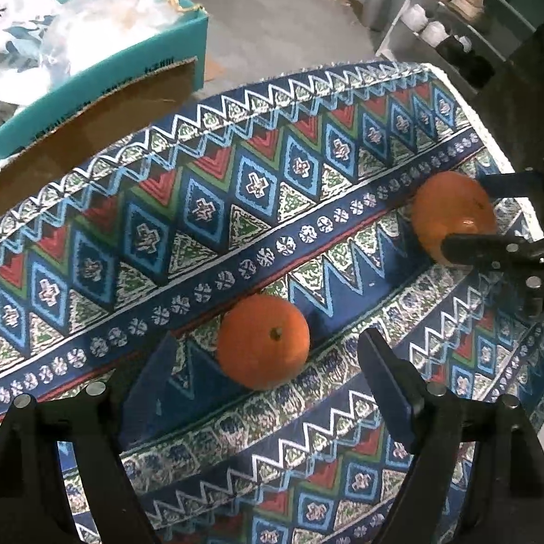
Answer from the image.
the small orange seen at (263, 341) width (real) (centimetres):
4.2
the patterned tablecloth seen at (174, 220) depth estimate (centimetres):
15.1
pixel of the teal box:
(82, 81)
